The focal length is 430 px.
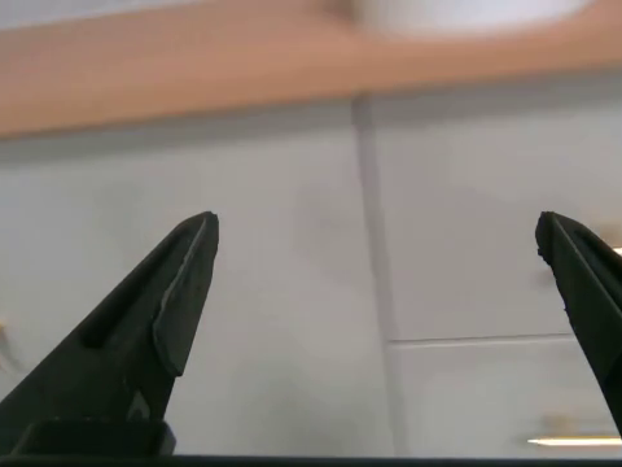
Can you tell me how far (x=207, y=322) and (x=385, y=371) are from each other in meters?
0.168

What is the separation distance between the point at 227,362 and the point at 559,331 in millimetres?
299

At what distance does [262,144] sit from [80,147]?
0.119m

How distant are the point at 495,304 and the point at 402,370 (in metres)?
0.113

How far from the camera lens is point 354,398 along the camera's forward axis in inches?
16.76

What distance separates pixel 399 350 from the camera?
376mm

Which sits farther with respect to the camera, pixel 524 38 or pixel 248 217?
pixel 248 217

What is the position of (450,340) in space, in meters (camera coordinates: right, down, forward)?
(0.122, 0.093, 0.361)

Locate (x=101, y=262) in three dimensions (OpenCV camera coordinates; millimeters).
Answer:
(-164, 23, 353)

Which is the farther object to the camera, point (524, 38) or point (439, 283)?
point (439, 283)

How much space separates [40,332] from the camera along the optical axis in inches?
16.50

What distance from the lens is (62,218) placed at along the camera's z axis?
33.0 centimetres

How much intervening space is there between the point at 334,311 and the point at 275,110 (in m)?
0.176

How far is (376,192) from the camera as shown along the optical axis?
0.925 ft

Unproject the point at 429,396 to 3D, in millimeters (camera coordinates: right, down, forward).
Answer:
(117, 160, 409)

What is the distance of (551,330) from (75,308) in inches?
16.13

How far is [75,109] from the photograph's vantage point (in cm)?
28.5

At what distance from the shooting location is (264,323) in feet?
1.225

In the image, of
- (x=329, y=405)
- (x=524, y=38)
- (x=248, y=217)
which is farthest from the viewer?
(x=329, y=405)

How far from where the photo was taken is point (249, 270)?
338 millimetres

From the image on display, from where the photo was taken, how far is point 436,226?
0.961ft

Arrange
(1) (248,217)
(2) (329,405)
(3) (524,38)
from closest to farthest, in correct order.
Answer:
(3) (524,38) < (1) (248,217) < (2) (329,405)
